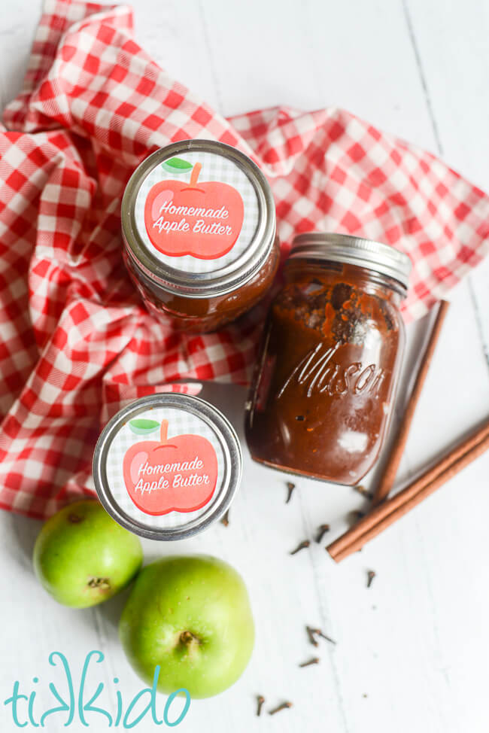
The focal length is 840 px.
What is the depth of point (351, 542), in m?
0.49
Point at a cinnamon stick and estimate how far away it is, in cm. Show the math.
Location: (411, 409)
Edges: (378, 503), (445, 300)
Span in pixels = √((445 - 378)² + (503 - 300)²) = 214 px
True span ≈ 12.5 cm
Distance = focal length × true span / span in pixels = 840 × 12.5 / 214 = 49.1 cm
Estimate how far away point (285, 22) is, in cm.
50.5
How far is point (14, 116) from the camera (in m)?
0.48
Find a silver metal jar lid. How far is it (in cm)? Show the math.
Location: (204, 232)
Edges: (183, 140), (213, 295)
Span in pixels = √((213 - 183)² + (295 - 140)²) = 158 px
True span ≈ 7.3 cm
Distance = focal length × true span / span in pixels = 840 × 7.3 / 158 = 38.8 cm
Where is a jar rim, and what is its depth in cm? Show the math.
Location: (222, 273)
Edges: (190, 297), (213, 141)
Span in pixels = √((213 - 190)² + (297 - 141)²) = 158 px
True span ≈ 7.3 cm
Distance = focal length × true span / span in pixels = 840 × 7.3 / 158 = 38.8 cm
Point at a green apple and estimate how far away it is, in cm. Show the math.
Location: (188, 625)
Edges: (174, 557), (203, 697)
Span in pixels = √((203 - 174)² + (697 - 557)²) = 143 px
True span ≈ 7.5 cm
Distance = focal length × true span / span in pixels = 840 × 7.5 / 143 = 44.1 cm
